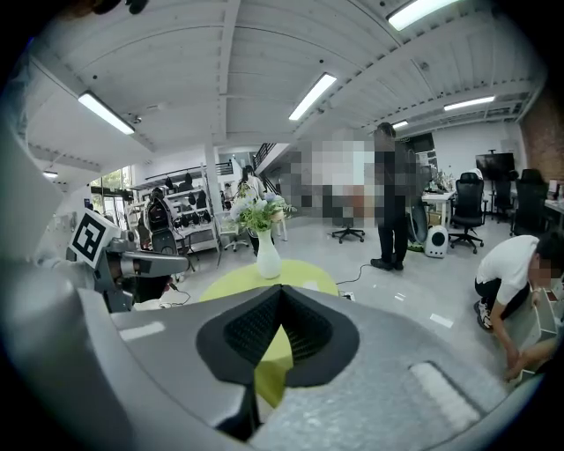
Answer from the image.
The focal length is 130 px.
[INFO] depth to the spot at [233, 108]: 209 cm
[INFO] depth at the spot at [343, 254]: 189 cm
[INFO] the spot at [282, 107]–the spot at [211, 115] distance: 149 cm
[INFO] the spot at [210, 241] or the spot at [211, 115] in front: The spot at [211, 115]
[INFO] the spot at [282, 107] depth from viewpoint: 230 cm
[INFO] distance camera to the spot at [209, 113]: 203 cm
[INFO] dist the spot at [200, 195] to the spot at [209, 113]: 170 cm
